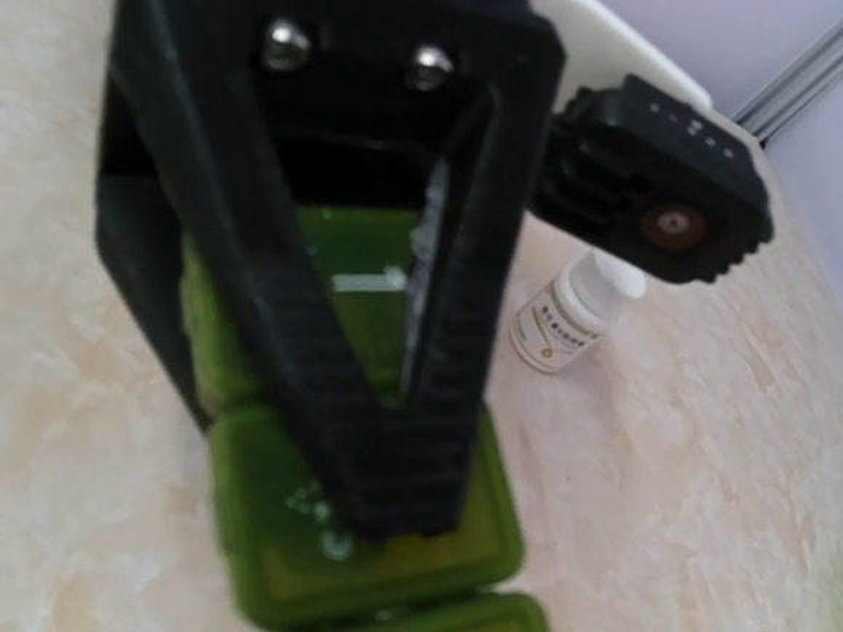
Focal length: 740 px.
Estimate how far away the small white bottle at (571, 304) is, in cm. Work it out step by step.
Actual size ≈ 3.1 cm
Edge pixels: (550, 283), (601, 334)
Apparent size = √((601 − 550)² + (334 − 283)²) = 72 px
Depth = focal length × actual size / apparent size = 740 × 3.1 / 72 = 31.9 cm
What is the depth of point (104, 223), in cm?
12.2
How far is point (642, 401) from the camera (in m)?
0.367
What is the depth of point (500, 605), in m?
0.094
